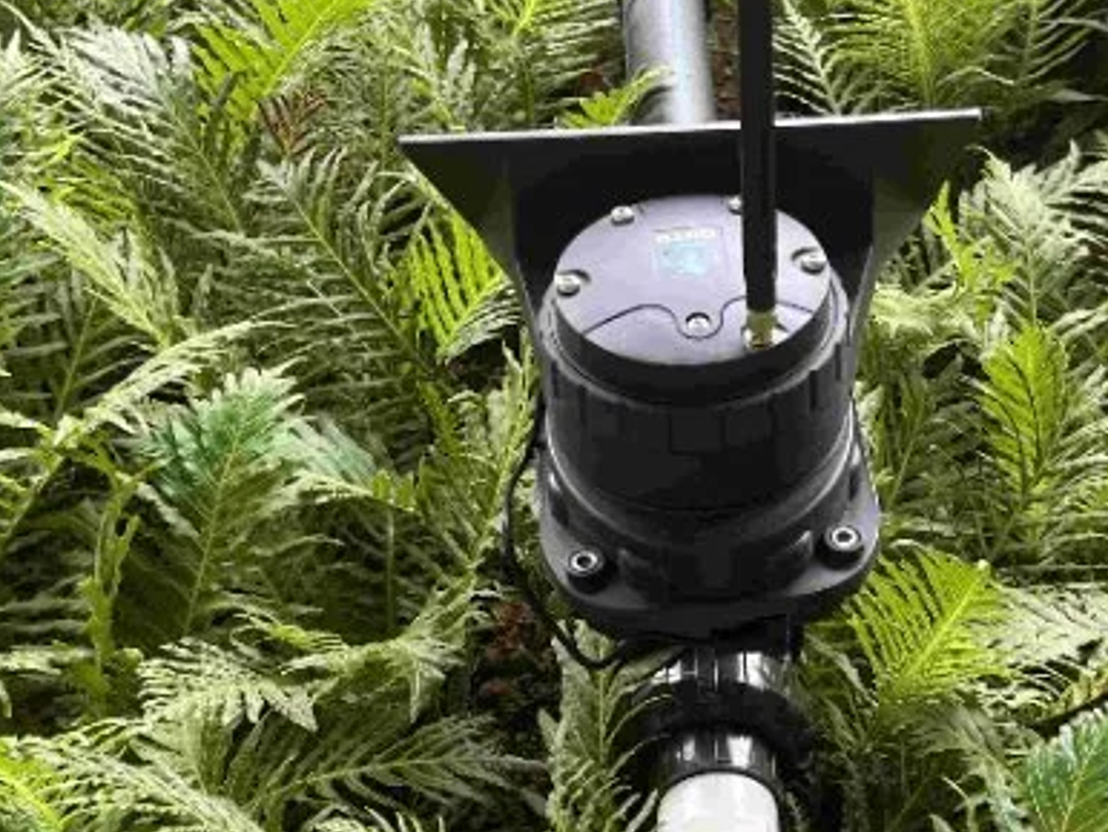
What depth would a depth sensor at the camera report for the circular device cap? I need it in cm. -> 70.9 centimeters
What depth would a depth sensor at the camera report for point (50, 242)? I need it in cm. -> 95.7 centimeters
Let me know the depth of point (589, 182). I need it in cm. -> 74.8 centimeters
